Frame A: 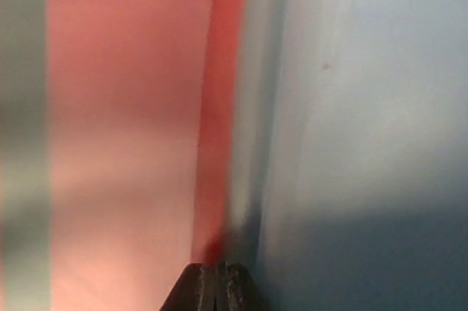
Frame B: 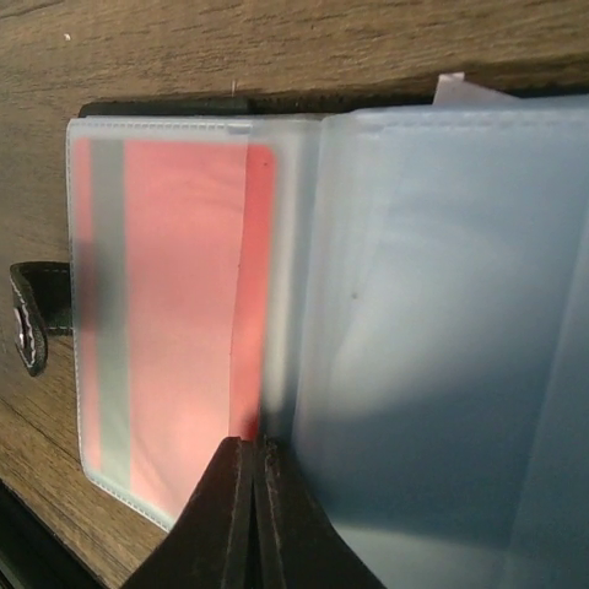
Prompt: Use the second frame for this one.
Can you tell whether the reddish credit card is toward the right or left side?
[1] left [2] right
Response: [1] left

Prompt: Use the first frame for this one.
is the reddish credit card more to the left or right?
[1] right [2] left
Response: [2] left

